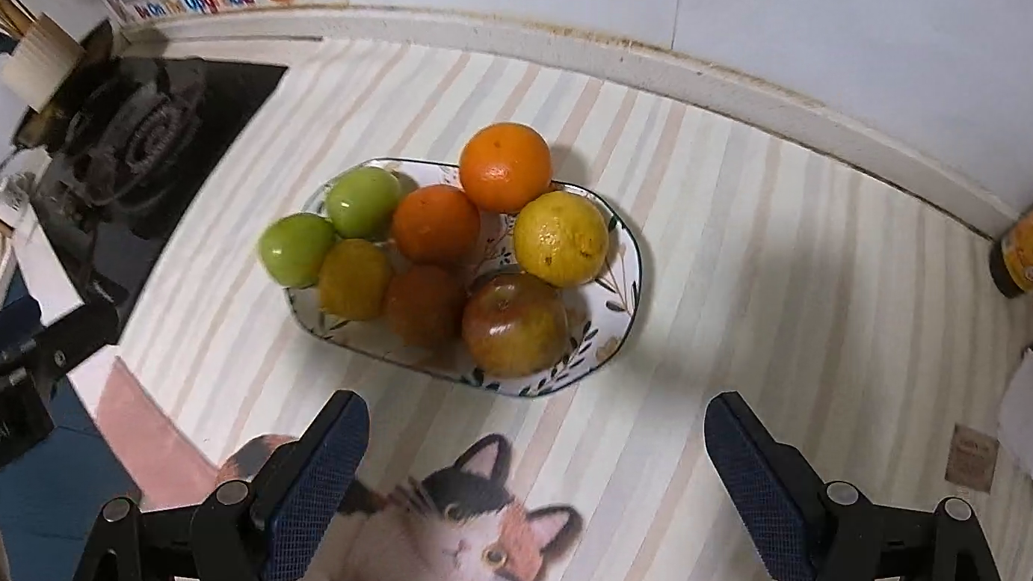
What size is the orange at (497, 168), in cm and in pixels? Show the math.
Actual size ≈ 6.2 cm
Endpoints: (460, 168), (551, 168)
Apparent size = 551 - 460 = 91 px
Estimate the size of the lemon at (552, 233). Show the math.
Actual size ≈ 6.1 cm
Endpoints: (517, 216), (604, 259)
Apparent size = √((604 - 517)² + (259 - 216)²) = 97 px
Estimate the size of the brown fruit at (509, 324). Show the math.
Actual size ≈ 6.1 cm
Endpoints: (462, 330), (566, 319)
Apparent size = √((566 - 462)² + (330 - 319)²) = 105 px
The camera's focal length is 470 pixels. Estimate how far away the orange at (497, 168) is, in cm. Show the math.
Depth = focal length · actual size / apparent size = 470 · 6.2 / 91 = 32.0 cm
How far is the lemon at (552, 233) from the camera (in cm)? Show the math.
Depth = focal length · actual size / apparent size = 470 · 6.1 / 97 = 29.6 cm
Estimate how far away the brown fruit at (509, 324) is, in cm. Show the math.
Depth = focal length · actual size / apparent size = 470 · 6.1 / 105 = 27.3 cm
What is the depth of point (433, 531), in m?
0.272
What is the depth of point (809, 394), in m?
0.282
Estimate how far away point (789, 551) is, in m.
0.065
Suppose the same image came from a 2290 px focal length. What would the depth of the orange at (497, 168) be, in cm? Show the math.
Depth = focal length · actual size / apparent size = 2290 · 6.2 / 91 = 156.0 cm
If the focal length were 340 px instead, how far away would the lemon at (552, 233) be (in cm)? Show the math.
Depth = focal length · actual size / apparent size = 340 · 6.1 / 97 = 21.4 cm
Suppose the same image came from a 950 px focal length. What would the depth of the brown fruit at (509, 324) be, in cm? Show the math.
Depth = focal length · actual size / apparent size = 950 · 6.1 / 105 = 55.2 cm
